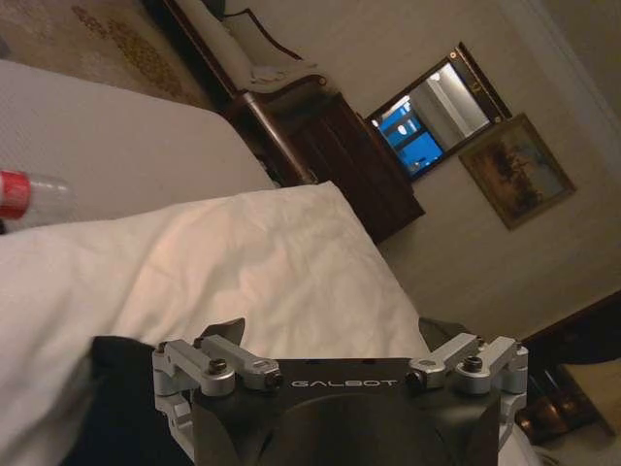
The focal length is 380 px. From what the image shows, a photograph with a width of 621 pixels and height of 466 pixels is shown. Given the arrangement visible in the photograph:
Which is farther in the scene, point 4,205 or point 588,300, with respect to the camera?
point 588,300

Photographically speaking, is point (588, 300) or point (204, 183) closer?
point (204, 183)

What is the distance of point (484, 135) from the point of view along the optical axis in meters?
3.196

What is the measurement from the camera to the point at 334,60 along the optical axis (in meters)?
3.286

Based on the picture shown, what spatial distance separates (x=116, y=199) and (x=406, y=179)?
9.027 feet

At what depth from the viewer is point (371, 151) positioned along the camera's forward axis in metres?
2.929

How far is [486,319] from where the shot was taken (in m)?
3.510

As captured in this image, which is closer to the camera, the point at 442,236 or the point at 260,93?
the point at 260,93

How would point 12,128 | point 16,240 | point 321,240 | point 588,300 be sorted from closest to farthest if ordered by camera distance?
point 16,240
point 12,128
point 321,240
point 588,300

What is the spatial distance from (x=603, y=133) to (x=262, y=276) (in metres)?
3.543

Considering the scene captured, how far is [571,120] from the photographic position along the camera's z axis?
120.61 inches

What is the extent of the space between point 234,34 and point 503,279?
3197mm

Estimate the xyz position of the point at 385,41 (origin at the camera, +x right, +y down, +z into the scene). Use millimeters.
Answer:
(603, -1645, 3181)

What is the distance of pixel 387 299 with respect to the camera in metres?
1.220

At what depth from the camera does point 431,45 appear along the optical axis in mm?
3125

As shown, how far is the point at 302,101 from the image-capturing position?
9.830ft

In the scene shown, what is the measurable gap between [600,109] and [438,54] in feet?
4.390

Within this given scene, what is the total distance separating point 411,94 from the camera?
3.216 meters

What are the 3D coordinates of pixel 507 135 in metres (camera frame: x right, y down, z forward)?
(1.613, -0.855, 3.166)

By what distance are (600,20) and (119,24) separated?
3072mm

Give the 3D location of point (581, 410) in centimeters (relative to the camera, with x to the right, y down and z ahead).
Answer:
(157.7, 100.9, 224.3)

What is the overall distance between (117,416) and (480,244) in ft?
11.579

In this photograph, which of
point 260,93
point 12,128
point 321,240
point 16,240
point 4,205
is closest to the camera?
point 16,240
